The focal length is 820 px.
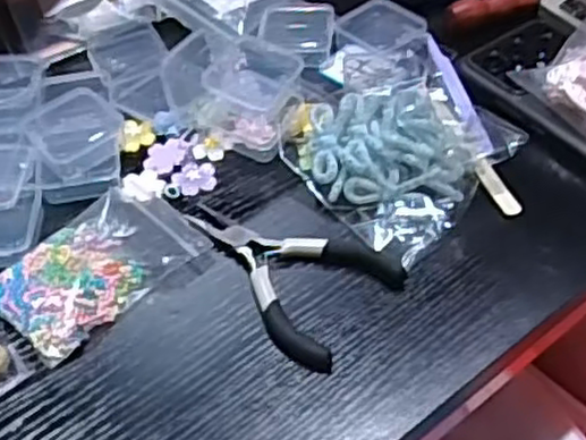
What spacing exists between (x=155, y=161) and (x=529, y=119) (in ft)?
0.69

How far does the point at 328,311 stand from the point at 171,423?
89 mm

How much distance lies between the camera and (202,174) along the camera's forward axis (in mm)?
451

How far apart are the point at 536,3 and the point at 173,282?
0.985 ft

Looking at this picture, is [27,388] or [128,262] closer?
[27,388]

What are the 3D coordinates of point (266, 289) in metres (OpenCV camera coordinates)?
(-0.012, 0.033, 0.393)

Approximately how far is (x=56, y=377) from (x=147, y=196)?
0.365ft

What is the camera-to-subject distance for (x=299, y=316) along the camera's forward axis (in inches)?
15.22

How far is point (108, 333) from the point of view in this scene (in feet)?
1.26

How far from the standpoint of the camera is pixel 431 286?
15.63 inches

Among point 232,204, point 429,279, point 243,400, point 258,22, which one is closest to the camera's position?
point 243,400

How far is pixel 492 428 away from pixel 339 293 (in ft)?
0.45

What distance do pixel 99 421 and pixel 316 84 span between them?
0.784 ft

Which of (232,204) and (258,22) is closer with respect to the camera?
(232,204)

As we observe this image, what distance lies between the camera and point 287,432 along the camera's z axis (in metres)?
0.35

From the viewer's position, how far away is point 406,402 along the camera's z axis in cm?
36.0

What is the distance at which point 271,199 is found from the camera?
444 millimetres

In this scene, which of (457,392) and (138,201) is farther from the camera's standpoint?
(138,201)

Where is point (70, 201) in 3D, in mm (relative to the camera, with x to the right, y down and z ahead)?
(-121, -10, 445)

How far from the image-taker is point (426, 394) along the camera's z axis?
1.188 ft

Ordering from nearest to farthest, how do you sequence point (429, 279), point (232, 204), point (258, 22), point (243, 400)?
1. point (243, 400)
2. point (429, 279)
3. point (232, 204)
4. point (258, 22)

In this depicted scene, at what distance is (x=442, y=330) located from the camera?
0.38m

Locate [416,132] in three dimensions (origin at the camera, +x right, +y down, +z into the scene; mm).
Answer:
(64, -46, 428)
